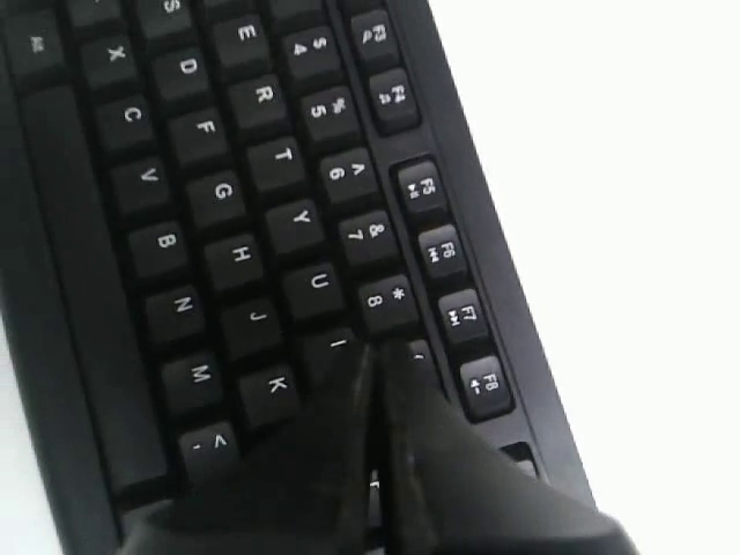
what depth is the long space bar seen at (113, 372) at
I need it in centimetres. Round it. 16 cm, roughly.
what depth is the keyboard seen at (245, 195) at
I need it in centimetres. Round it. 16 cm, roughly.
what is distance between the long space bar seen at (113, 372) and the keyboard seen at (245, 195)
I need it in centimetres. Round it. It comes to 6 cm.
